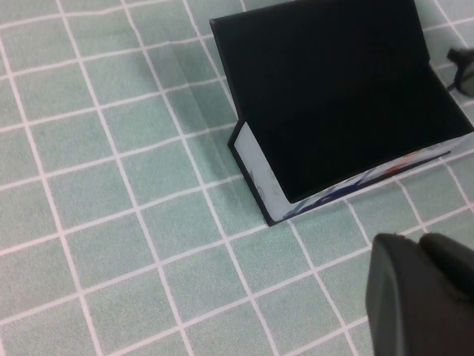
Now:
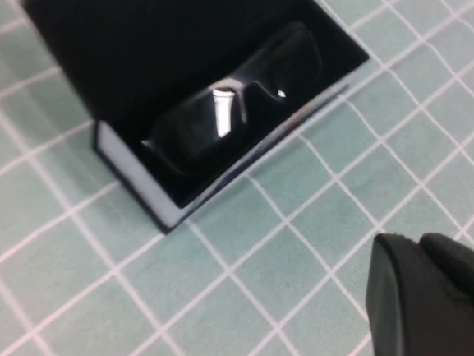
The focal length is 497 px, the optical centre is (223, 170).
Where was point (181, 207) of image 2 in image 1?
[290, 202]
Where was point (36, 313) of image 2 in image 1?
[164, 251]
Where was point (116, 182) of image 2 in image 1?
[240, 175]
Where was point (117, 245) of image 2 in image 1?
[232, 222]
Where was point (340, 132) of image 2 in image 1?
[434, 188]
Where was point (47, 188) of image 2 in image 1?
[190, 165]
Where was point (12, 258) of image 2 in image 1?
[155, 207]
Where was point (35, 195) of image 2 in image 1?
[181, 167]
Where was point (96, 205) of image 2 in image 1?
[222, 187]
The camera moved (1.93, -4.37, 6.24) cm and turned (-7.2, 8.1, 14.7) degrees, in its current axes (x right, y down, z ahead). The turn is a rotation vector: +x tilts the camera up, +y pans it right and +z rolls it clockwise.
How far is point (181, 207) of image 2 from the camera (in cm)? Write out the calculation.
In image 1: (290, 202)
Lens distortion: small
Without the rotation = (290, 202) rotated by (7.2, -8.1, -14.7) degrees = (218, 131)
Parallax in y = 131 − 207 = -76 px
Pixels from centre = 131 − 170 = -39 px
Depth = (focal length × move down − pixels from centre × move ahead) ÷ parallax = (497 × (-4.37) − (-39) × 6.24) ÷ (-76) = (-2171.89 − (-243.36)) ÷ (-76) = -1928.53 ÷ (-76) = 25.4 cm
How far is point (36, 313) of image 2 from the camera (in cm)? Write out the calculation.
In image 1: (164, 251)
Lens distortion: small
Without the rotation = (164, 251) rotated by (7.2, -8.1, -14.7) degrees = (108, 211)
Parallax in y = 211 − 313 = -102 px
Pixels from centre = 211 − 170 = 41 px
Depth = (focal length × move down − pixels from centre × move ahead) ÷ parallax = (497 × (-4.37) − 41 × 6.24) ÷ (-102) = (-2171.89 − 255.84) ÷ (-102) = -2427.73 ÷ (-102) = 23.8 cm
